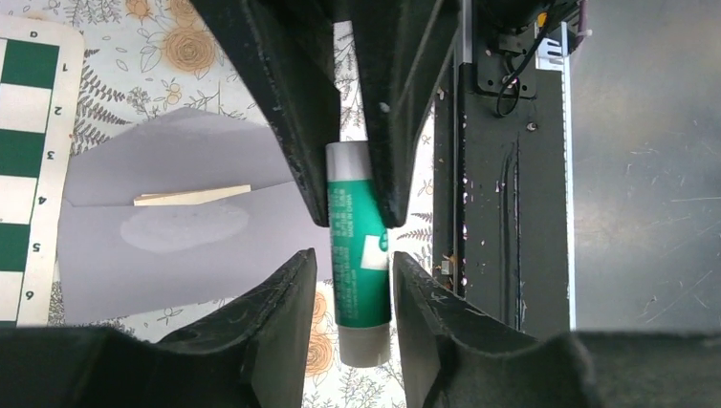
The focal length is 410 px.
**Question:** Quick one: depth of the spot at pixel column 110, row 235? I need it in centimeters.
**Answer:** 33.1

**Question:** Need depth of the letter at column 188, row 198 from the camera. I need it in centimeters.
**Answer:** 34.8

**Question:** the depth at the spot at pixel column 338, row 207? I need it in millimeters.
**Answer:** 131

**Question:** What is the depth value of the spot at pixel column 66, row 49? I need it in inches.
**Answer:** 13.3

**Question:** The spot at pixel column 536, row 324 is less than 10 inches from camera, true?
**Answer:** No.

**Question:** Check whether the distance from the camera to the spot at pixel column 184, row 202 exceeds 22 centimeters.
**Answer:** Yes.

